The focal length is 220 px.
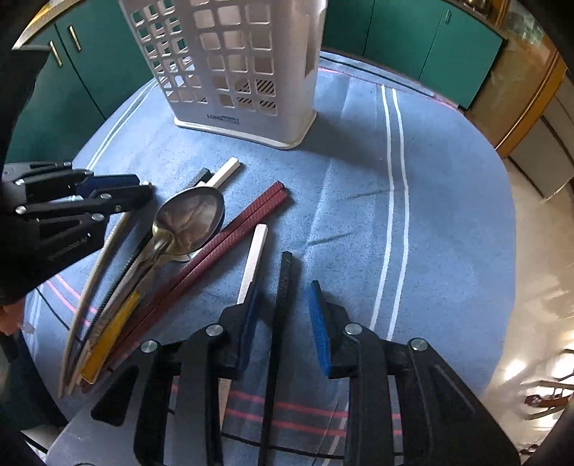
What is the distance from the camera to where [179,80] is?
142mm

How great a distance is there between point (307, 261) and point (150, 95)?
0.975 feet

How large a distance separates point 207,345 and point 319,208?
114 millimetres

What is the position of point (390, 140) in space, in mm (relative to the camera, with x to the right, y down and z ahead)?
(99, -86, 175)

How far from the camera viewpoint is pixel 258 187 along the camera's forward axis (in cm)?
16.0

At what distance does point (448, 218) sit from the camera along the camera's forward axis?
147 mm

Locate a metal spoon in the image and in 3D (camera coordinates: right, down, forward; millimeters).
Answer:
[193,214], at (-55, -11, 127)

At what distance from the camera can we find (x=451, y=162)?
16.7cm

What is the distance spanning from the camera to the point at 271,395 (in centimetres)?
10.7

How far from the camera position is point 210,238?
0.452 ft

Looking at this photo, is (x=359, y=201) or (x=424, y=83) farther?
(x=424, y=83)

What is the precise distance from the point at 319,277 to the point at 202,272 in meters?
0.074

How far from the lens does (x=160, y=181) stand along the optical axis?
0.540 feet

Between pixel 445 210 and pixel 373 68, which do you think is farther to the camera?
pixel 373 68

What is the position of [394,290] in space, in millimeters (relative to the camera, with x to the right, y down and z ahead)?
(73, 38, 130)

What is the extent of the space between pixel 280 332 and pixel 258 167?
120mm

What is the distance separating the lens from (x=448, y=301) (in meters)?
0.124

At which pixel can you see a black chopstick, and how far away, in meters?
(283, 286), 0.133 meters

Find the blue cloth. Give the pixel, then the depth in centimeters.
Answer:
[358, 179], 16.1 centimeters

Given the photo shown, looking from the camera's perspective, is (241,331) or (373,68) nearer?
(241,331)
